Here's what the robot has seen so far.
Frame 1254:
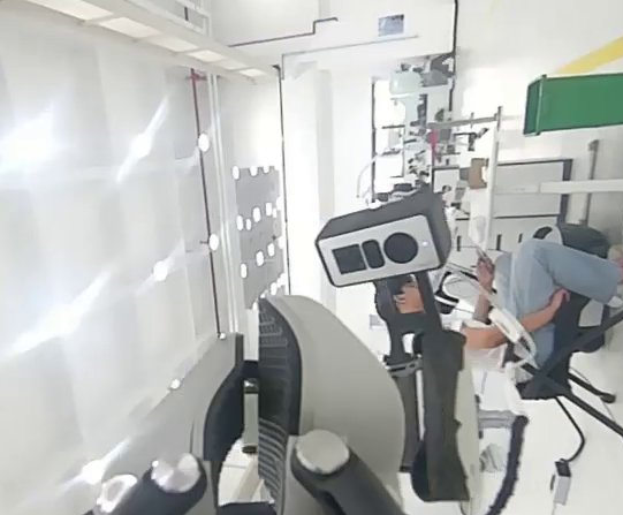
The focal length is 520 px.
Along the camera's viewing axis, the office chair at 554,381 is 2.28 m out.
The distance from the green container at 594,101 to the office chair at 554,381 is 1.22 m.
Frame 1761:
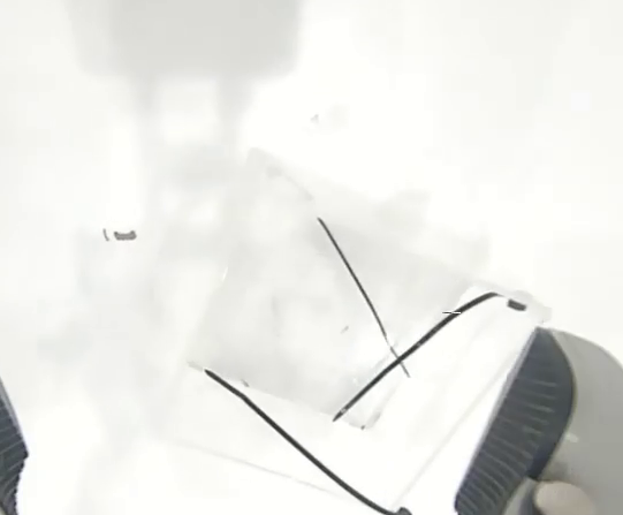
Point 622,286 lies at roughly 0.20 m from the camera.
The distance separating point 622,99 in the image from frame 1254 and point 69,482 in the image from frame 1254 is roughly 5.02 m.
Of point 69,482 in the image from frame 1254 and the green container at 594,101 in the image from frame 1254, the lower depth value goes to the green container at 594,101 in the image from frame 1254.
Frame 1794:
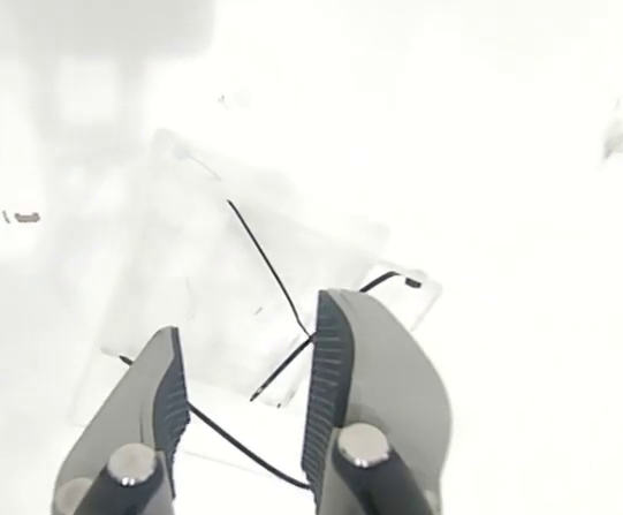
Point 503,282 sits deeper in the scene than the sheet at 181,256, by 0.03 m.
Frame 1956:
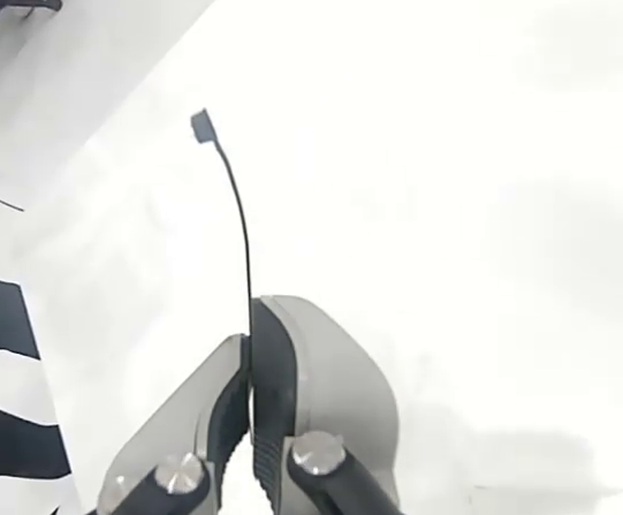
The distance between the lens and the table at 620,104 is 0.32 m.
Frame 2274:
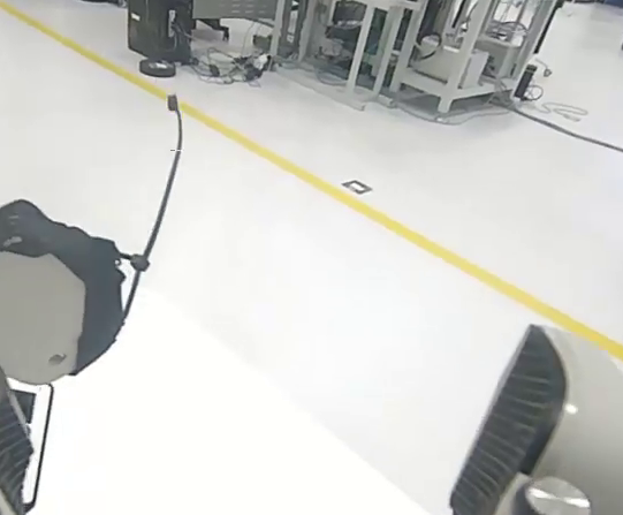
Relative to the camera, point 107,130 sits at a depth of 2.67 m.
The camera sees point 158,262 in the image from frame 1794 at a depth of 0.18 m.
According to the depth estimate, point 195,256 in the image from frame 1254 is 7.01 m from the camera.
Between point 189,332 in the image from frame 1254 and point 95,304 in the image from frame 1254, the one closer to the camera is point 95,304 in the image from frame 1254.
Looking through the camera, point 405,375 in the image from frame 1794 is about 0.10 m away.
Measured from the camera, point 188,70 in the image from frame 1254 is 7.57 m away.
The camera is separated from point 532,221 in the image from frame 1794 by 0.21 m.
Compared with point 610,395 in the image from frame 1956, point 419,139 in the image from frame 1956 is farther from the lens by 0.10 m.
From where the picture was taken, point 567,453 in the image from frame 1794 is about 0.27 m away.
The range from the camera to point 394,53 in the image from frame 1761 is 0.17 m.
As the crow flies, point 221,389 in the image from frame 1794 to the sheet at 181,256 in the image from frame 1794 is 0.06 m.
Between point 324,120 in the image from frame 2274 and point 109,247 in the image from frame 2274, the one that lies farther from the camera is point 324,120 in the image from frame 2274.
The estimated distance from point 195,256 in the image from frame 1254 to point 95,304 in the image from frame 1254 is 2.00 m.
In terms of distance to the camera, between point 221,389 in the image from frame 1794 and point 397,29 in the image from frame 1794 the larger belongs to point 221,389 in the image from frame 1794.
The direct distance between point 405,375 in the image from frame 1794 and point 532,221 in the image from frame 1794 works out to 0.13 m.
